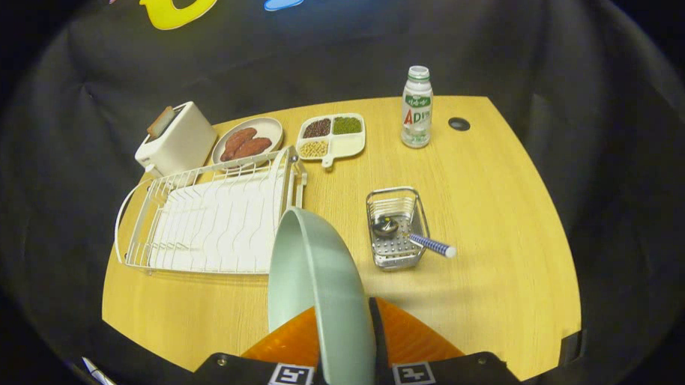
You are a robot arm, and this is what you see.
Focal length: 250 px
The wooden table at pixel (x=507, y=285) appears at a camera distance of 287mm.
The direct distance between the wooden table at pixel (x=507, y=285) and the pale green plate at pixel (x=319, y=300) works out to 345mm.
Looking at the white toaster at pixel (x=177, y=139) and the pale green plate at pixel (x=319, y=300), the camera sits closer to the pale green plate.
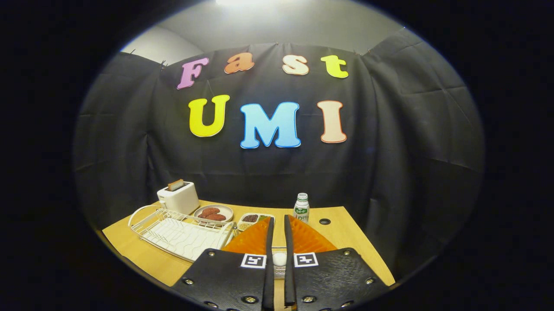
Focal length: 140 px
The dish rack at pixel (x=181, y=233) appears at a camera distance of 393mm.
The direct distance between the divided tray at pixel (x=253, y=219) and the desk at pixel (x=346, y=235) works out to 409mm.
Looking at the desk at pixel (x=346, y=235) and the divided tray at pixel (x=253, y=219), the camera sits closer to the desk.
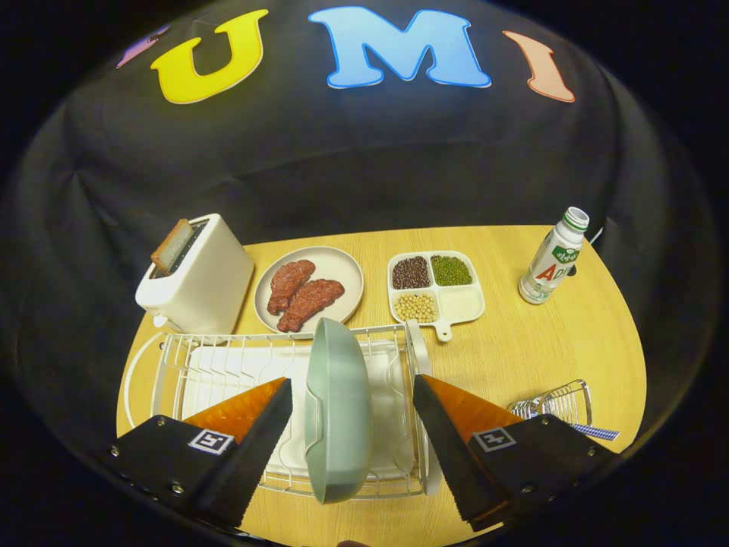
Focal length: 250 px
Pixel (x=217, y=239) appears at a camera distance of 364mm.
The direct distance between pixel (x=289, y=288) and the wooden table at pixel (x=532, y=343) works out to 419mm.
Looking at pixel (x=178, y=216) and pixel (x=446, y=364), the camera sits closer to pixel (x=446, y=364).
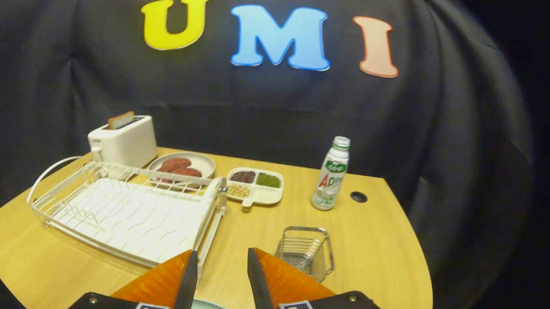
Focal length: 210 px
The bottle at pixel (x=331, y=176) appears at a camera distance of 463mm.
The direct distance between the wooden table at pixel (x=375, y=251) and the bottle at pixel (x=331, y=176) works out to 216mm.
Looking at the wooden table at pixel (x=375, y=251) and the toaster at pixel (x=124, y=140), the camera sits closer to the wooden table.
